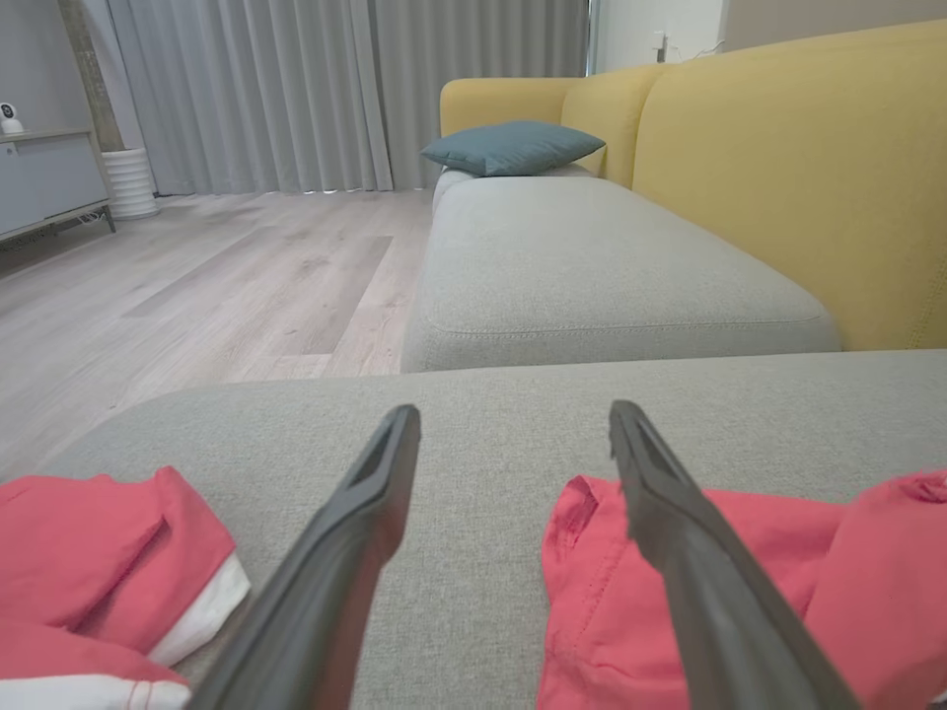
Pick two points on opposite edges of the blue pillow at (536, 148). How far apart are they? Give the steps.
Real span ~ 62.5 cm
Opposite edges: (425, 148), (600, 148)
Span in the image = 600 - 425 = 175 px
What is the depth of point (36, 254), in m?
2.085
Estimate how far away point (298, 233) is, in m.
2.368
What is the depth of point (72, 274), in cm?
182.3
